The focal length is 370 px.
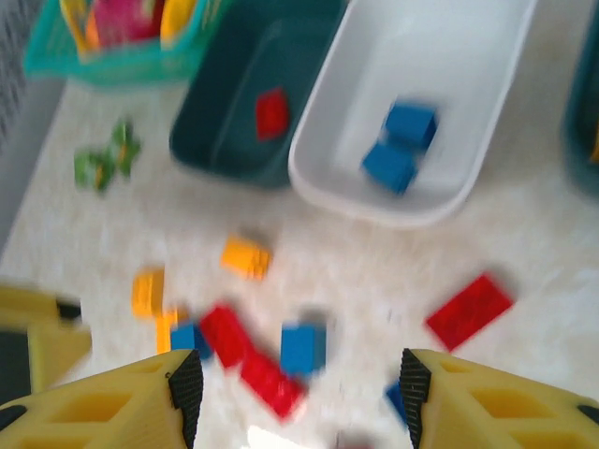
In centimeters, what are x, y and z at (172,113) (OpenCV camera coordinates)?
(-18.5, -16.7, 53.3)

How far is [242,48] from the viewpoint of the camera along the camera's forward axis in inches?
18.47

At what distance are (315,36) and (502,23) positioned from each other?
0.207m

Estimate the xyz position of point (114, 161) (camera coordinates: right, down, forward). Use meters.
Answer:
(-0.270, -0.098, 0.535)

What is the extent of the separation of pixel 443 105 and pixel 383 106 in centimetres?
6.0

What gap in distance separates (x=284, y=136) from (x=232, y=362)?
0.831ft

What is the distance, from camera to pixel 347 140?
1.283 feet

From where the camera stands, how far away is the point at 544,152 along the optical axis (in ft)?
1.020

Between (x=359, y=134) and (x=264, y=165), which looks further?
(x=264, y=165)

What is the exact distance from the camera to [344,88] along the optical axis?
1.250 feet

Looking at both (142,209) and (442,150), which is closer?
(442,150)

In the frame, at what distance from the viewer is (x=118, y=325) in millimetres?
467

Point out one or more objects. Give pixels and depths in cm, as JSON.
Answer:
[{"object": "white tray", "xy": [440, 57], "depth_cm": 37.1}]

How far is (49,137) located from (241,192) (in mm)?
466

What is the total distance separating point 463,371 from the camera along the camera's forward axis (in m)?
0.076

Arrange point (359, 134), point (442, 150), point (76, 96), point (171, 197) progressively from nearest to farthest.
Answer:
point (442, 150) < point (359, 134) < point (171, 197) < point (76, 96)

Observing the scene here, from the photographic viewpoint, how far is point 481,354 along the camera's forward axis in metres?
0.291

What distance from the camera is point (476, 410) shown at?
6.2 cm
